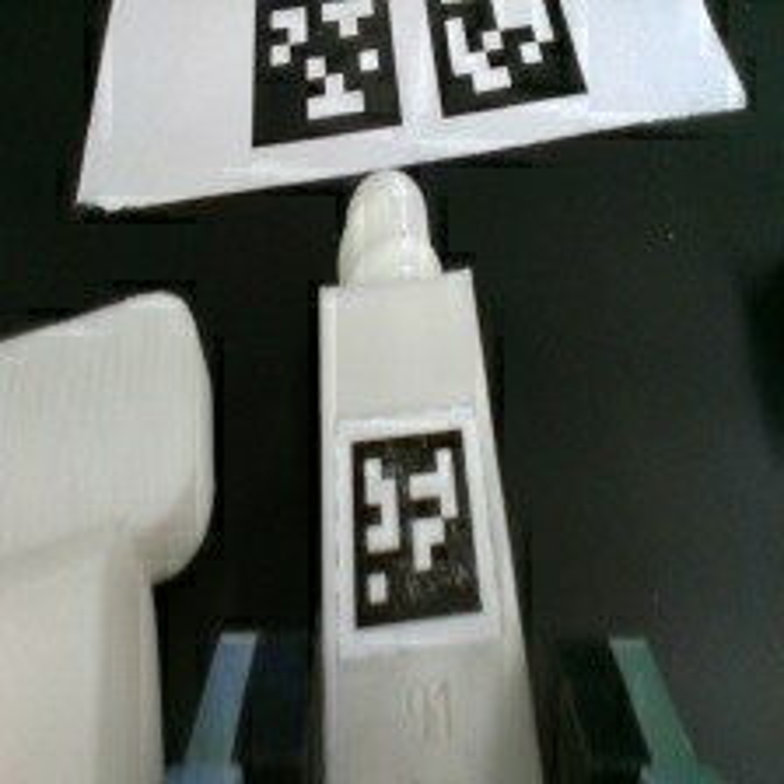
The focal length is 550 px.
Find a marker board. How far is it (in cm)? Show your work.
Pixel: (386, 89)
Edge pixels: (96, 105), (740, 105)
Apparent span = 740 - 96 = 644 px
Physical span ≈ 21.2 cm
Depth = focal length * physical span / apparent span = 550 * 21.2 / 644 = 18.1 cm
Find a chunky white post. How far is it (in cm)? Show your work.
Pixel: (414, 386)
Edge pixels: (325, 481), (500, 476)
Apparent span = sqrt((500 - 325)^2 + (481 - 476)^2) = 175 px
Physical span ≈ 2.7 cm
Depth = focal length * physical span / apparent span = 550 * 2.7 / 175 = 8.5 cm
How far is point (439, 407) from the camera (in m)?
0.089
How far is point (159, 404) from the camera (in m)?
0.117
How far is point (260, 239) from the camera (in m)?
0.163
